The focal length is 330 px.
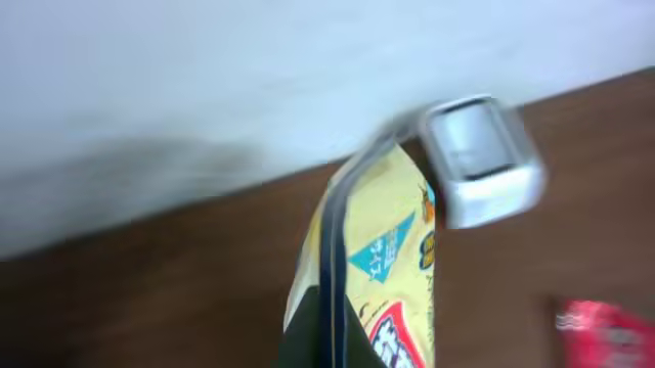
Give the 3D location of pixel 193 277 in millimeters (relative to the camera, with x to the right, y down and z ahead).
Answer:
(-164, 114, 404)

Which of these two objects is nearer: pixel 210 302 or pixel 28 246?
pixel 210 302

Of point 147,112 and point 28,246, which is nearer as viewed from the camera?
point 147,112

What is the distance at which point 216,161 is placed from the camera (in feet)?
1.381

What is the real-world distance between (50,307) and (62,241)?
9.6 cm

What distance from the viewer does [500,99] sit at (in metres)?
0.443

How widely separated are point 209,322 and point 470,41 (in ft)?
1.381

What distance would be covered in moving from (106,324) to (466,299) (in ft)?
1.345

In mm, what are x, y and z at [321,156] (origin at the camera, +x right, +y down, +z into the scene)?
(-9, -38, 461)

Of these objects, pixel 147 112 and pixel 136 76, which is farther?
pixel 147 112

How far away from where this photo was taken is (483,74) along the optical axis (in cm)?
39.8

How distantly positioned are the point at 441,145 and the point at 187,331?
1.134 ft

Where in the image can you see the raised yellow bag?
(398, 221)

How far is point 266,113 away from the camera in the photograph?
0.376 m

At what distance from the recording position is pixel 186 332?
36.9cm

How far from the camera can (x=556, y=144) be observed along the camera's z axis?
41.3cm

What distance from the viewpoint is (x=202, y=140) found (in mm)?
387

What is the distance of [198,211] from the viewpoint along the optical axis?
0.457 m
